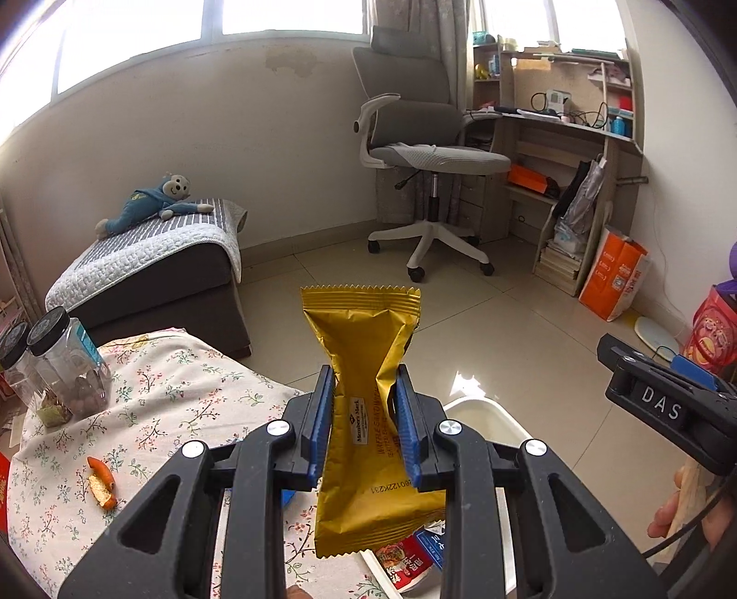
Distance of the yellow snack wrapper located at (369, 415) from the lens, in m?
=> Estimated at 0.113m.
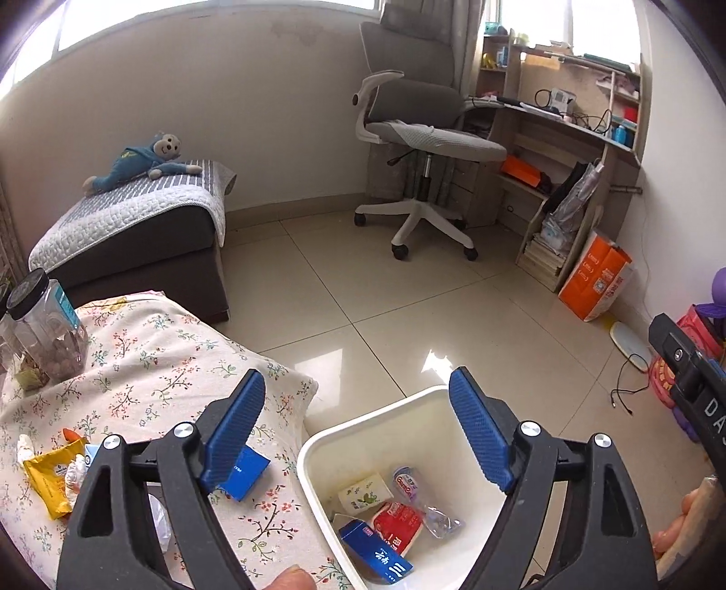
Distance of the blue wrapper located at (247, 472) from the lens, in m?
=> Estimated at 0.209m.
